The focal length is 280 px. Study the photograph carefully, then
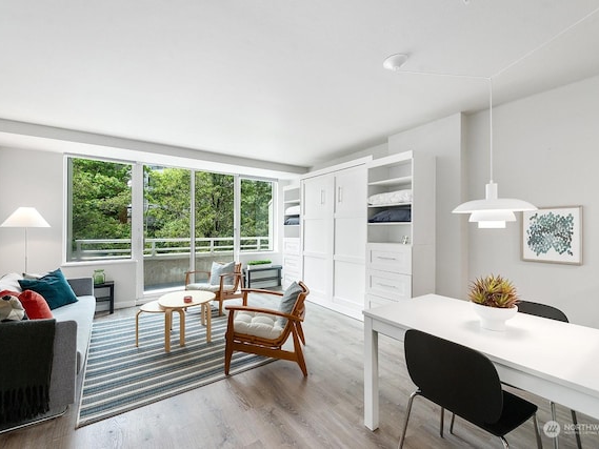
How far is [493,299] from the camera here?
60.3 inches

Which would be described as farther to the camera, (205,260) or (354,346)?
(205,260)

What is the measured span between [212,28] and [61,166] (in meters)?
3.67

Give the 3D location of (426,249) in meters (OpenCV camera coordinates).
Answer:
(1.50, 0.30, 3.34)

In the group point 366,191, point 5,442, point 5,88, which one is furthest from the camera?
point 366,191

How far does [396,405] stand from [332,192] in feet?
9.86

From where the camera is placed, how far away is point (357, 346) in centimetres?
306

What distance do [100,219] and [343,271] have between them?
3867 millimetres

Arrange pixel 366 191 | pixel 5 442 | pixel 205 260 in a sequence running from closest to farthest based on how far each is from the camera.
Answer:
pixel 5 442
pixel 366 191
pixel 205 260

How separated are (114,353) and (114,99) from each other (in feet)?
8.27

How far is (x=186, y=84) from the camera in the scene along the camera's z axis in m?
2.41

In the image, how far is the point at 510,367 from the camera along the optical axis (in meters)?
1.22

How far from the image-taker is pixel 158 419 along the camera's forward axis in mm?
1835

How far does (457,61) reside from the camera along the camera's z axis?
2.17m

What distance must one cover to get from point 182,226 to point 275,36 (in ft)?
12.9

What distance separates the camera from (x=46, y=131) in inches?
128

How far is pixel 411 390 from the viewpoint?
2.25 m

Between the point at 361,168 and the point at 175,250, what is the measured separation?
3.50 m

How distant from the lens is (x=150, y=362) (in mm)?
2567

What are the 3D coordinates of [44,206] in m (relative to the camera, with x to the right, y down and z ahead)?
(-3.61, -0.25, 3.79)

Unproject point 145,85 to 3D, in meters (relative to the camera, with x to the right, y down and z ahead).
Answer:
(-1.37, -1.23, 2.41)

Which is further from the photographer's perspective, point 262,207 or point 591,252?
point 262,207

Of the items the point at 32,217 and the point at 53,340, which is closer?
the point at 53,340
